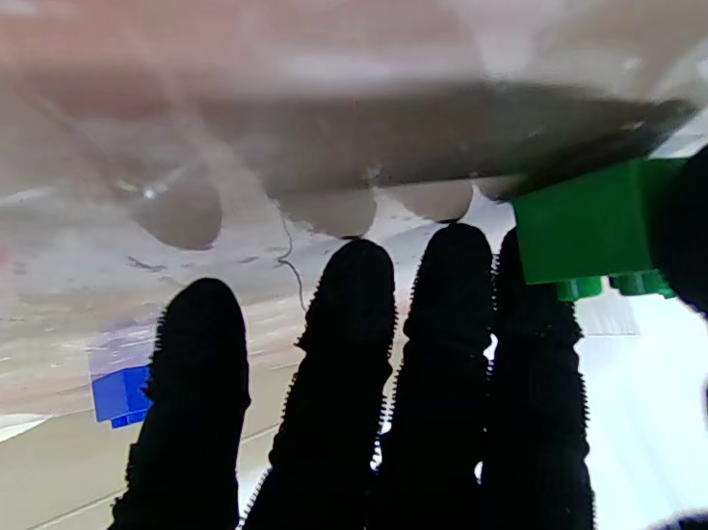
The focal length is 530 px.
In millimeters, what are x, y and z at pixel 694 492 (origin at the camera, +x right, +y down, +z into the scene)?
(390, 261, 559)

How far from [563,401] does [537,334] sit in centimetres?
1.5

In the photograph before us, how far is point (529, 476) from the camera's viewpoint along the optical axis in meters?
0.098

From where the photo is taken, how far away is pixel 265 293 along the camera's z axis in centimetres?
14.3

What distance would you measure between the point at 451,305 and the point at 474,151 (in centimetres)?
3.5

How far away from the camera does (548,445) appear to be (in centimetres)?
10.1

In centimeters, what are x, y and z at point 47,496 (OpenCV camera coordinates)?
(-20.1, 15.4, 36.0)

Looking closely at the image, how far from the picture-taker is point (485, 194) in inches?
4.15

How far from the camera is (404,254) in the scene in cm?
13.6

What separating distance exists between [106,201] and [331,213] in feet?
0.121

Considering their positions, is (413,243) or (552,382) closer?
(552,382)

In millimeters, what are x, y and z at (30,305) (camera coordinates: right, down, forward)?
(-65, 8, 111)

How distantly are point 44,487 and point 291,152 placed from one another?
1.264ft

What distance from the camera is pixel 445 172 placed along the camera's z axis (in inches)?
3.52

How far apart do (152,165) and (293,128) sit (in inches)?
0.70

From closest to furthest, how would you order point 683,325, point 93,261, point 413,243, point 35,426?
point 93,261 < point 413,243 < point 35,426 < point 683,325

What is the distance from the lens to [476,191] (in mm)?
103

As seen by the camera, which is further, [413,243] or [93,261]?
[413,243]

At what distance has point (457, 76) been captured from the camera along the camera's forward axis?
0.061 meters

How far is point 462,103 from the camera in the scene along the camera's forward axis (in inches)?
2.66

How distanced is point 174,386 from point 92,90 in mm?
76

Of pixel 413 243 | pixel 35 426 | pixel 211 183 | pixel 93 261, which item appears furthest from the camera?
pixel 35 426

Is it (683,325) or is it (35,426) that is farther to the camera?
(683,325)
